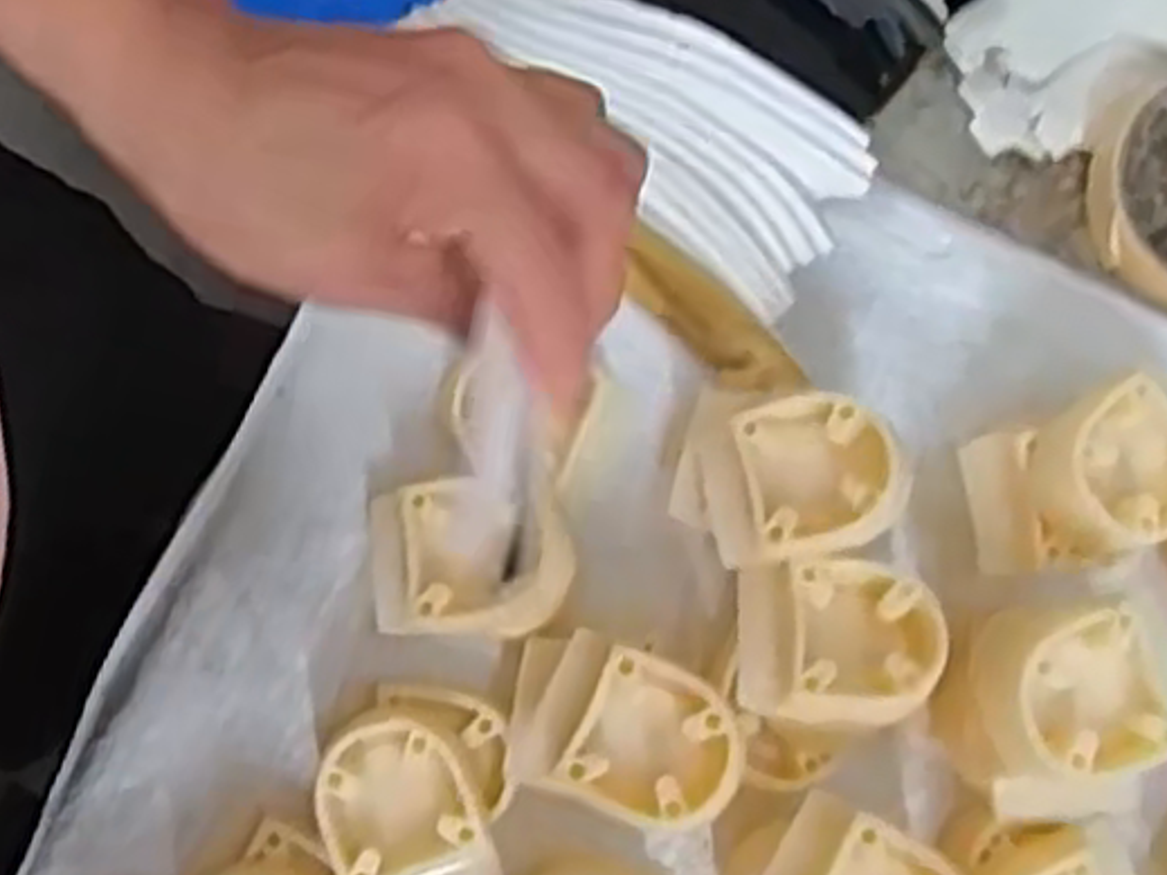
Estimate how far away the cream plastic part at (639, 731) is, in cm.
45.5
